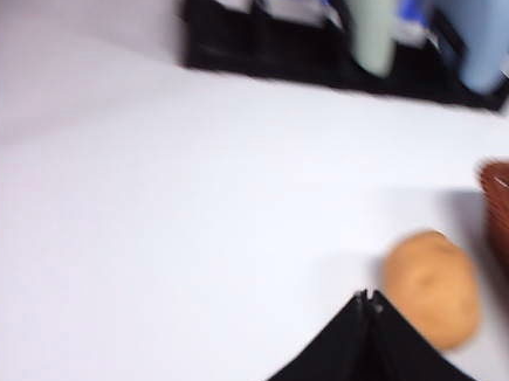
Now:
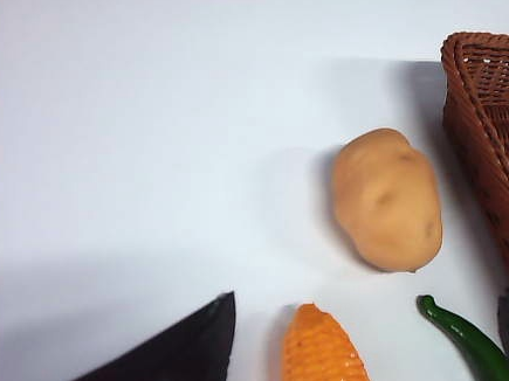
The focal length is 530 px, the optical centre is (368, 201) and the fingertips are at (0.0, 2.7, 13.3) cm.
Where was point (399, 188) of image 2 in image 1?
[438, 272]
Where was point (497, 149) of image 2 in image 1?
out of view
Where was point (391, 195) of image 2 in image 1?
[431, 278]
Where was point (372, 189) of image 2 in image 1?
[415, 274]
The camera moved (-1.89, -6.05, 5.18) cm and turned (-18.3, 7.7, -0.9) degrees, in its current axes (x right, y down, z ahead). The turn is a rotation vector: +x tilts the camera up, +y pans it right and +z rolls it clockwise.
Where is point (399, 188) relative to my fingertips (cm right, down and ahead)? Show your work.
Match in image 1: (438, 272)
Lens distortion: small
Corrected for the turn = (438, 272) rotated by (18.3, -7.7, 0.9) degrees = (366, 102)
Parallax in y = 102 - 188 = -86 px
Pixels from centre = 102 - 201 = -99 px
Depth = (focal length * move down - pixels from centre * move ahead) / parallax = (530 * (-6.05) - (-99) * 5.18) / (-86) = (-3206.5 - (-512.82)) / (-86) = -2693.68 / (-86) = 31.3 cm
Right of the camera = (x - centre x) * depth / focal length = (399 - 368) * 31.3 / 530 = 1.8 cm
Down from the camera = (y - centre y) * depth / focal length = (188 - 201) * 31.3 / 530 = -0.8 cm
Offset = (right, down, depth) - fingertips = (1.8, -0.8, 31.3) - (0.0, 2.7, 13.3) = (1.8, -3.5, 18.0) cm
If I closed now, would that point be between the fingertips? no
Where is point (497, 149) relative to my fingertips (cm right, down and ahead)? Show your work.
Match in image 1: out of view, so can't triangulate
Depth by eye: about 35.1 cm
Right of the camera = (x - centre x) * depth / focal length = (497 - 368) * 35.1 / 530 = 8.5 cm
Down from the camera = (y - centre y) * depth / focal length = (149 - 201) * 35.1 / 530 = -3.4 cm
Offset = (right, down, depth) - fingertips = (8.5, -3.4, 35.1) - (0.0, 2.7, 13.3) = (8.5, -6.1, 21.8) cm
If I closed now, would that point be between the fingertips? no
